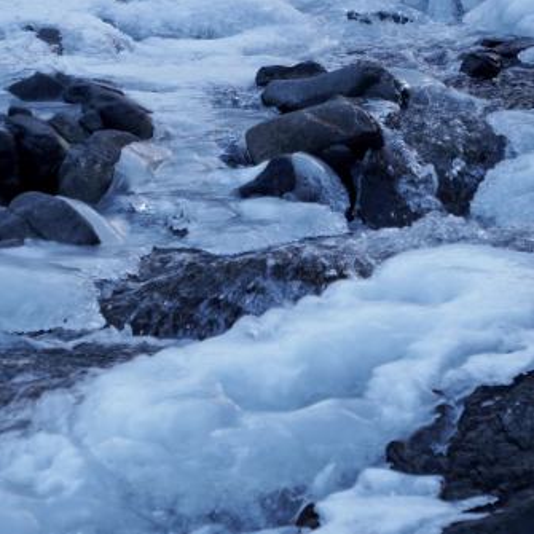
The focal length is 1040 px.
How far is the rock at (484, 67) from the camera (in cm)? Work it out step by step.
Opposite edges: (460, 62), (503, 67)
Actual span ≈ 36.8 cm
Apparent span = √((503 − 460)² + (67 − 62)²) = 43 px
Depth = focal length × actual span ÷ apparent span = 1040 × 36.8 ÷ 43 = 890.0 cm
